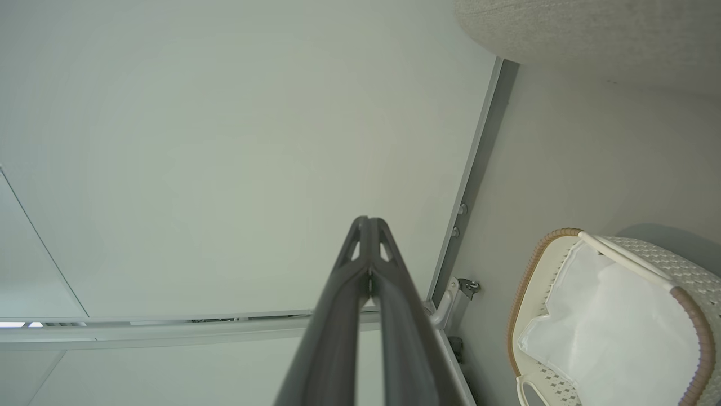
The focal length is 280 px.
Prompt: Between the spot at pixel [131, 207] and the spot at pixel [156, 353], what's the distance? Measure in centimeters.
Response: Looks like 42.9cm.

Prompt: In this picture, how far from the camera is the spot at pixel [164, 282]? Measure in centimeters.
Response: The depth is 83.3cm.

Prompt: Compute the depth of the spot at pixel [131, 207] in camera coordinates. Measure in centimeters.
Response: Roughly 69.5cm from the viewpoint.

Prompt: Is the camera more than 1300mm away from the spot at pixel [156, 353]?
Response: No.

